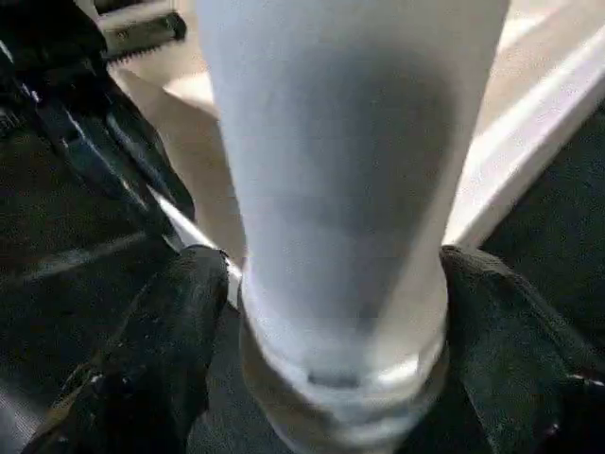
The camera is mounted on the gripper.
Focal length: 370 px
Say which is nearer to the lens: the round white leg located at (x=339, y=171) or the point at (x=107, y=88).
The round white leg located at (x=339, y=171).
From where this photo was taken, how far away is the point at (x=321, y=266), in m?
~0.062 meters.
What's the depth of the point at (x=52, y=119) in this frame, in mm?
~165 millimeters.
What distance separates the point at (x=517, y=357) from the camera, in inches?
~2.4 inches.
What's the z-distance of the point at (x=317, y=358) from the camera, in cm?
~7.5 centimeters.
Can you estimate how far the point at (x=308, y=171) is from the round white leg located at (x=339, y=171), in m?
~0.004 meters.
